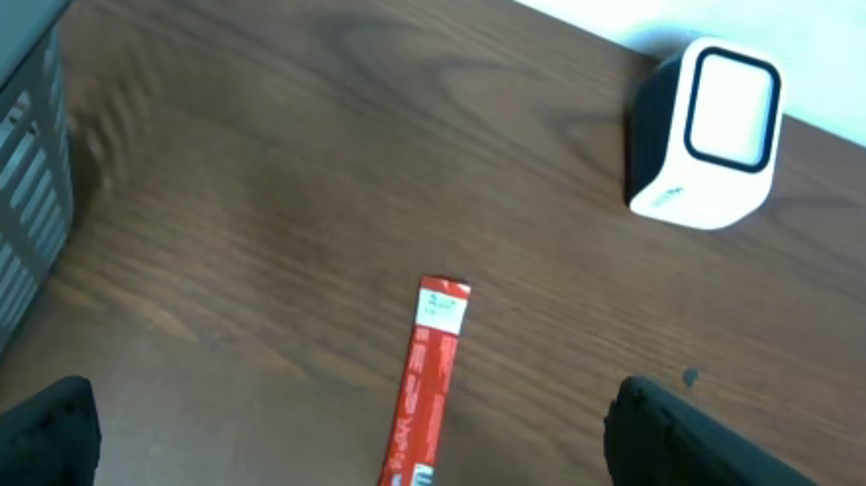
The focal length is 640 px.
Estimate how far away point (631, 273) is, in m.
0.478
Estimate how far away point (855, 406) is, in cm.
48.3
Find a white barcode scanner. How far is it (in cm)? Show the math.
Pixel: (706, 114)
Edges: (691, 225), (714, 40)
Size in the image = sqrt((714 - 691)^2 + (225 - 40)^2) = 186 px
Actual size: about 13.9 cm
Depth = focal length * actual size / size in the image = 640 * 13.9 / 186 = 47.8 cm
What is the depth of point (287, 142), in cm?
45.0
